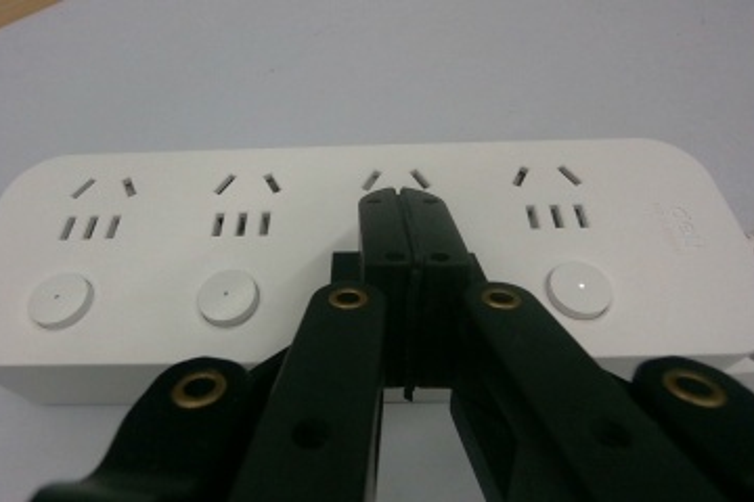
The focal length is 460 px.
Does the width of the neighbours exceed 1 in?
No
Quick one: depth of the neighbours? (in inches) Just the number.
4
